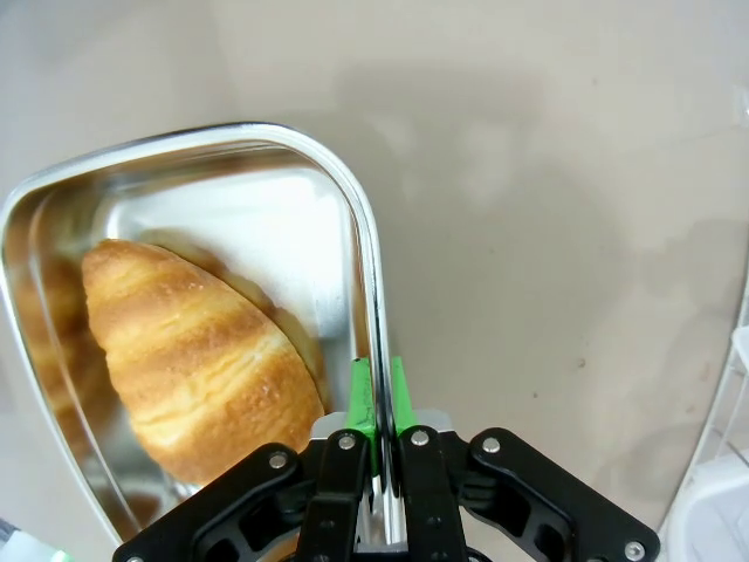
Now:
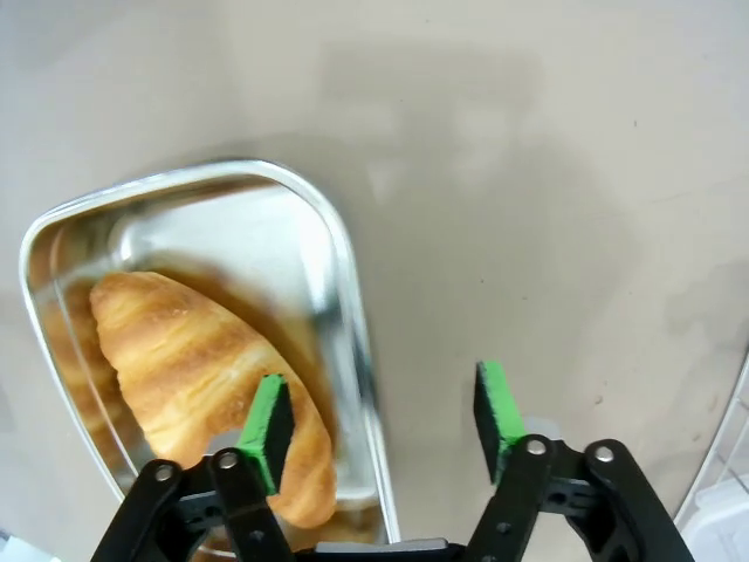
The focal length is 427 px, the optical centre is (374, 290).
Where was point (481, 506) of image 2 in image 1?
hidden
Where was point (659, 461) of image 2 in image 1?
[652, 435]
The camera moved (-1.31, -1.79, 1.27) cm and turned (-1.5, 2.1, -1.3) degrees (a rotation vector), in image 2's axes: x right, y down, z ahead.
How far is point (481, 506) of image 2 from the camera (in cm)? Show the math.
Same point in image 1: hidden, so can't triangulate
Depth ≈ 20.4 cm
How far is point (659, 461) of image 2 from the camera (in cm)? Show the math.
Same point in image 1: (652, 435)
Lens distortion: too large to triangulate
Depth ≈ 18.8 cm
